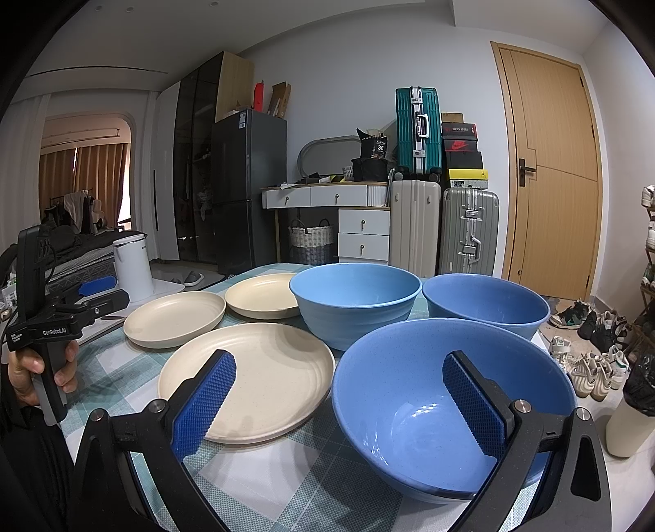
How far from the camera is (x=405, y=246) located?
1478 millimetres

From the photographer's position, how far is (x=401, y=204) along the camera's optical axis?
1.409m

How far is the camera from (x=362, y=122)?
175.7cm

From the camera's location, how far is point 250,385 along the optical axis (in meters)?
0.243

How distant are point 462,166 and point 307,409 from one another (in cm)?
157.6

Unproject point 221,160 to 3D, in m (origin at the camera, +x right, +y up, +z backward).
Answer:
(-1.019, 1.055, -1.812)

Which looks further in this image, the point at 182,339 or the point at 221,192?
the point at 221,192

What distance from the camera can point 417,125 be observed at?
1.250m

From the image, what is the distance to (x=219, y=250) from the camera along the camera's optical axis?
2140 millimetres

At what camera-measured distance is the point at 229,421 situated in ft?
0.623

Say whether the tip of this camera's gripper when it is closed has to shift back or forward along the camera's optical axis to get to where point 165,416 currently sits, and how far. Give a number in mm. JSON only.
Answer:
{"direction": "back", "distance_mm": 72}

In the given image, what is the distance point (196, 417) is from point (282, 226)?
200.5 centimetres

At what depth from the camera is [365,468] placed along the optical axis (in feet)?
0.506

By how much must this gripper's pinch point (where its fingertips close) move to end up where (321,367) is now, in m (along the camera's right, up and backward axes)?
(-0.020, -0.057, -0.133)

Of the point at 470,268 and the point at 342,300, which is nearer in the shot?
the point at 342,300

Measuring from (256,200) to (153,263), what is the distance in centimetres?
201.6

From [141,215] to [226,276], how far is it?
6.002 feet

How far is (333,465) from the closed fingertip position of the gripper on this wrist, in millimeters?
111

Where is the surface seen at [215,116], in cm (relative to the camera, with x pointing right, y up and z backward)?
(-114.6, 153.7, -173.9)

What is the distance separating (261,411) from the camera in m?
0.209

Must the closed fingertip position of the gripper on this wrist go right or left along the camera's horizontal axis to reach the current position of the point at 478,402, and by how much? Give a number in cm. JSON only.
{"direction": "right", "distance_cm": 4.9}

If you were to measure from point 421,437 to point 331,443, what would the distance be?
0.248 feet

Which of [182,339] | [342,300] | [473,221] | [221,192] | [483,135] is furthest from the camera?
[221,192]

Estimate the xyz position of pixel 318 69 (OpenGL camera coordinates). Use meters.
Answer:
(-0.196, 1.989, -1.709)

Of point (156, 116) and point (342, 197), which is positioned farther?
point (156, 116)

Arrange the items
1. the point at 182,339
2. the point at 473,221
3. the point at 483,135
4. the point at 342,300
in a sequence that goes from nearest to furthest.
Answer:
1. the point at 182,339
2. the point at 342,300
3. the point at 473,221
4. the point at 483,135

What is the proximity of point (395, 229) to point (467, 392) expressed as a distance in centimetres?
146.7
